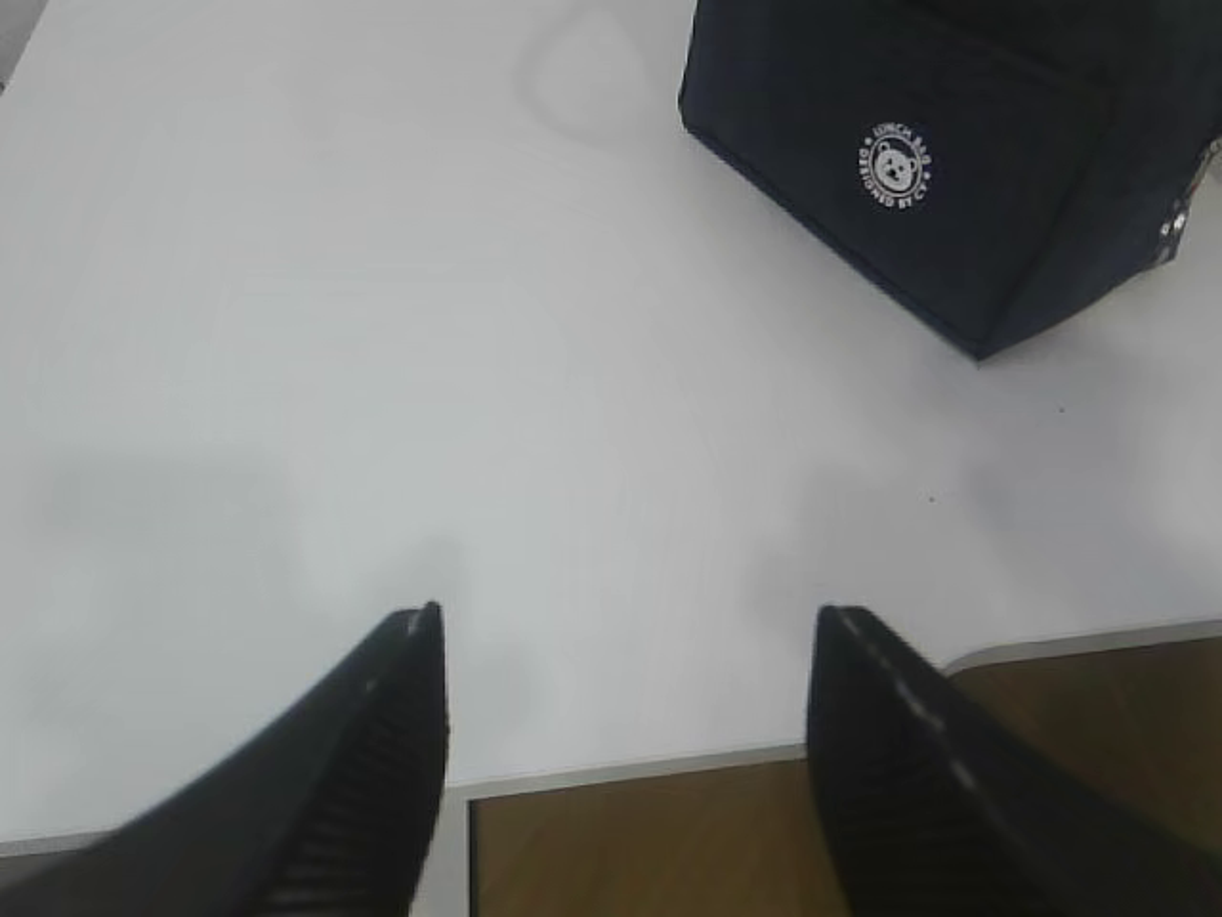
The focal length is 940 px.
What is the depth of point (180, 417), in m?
0.380
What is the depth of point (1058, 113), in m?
0.295
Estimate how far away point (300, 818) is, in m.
0.073
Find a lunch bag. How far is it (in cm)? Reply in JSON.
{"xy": [955, 153], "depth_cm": 33.3}
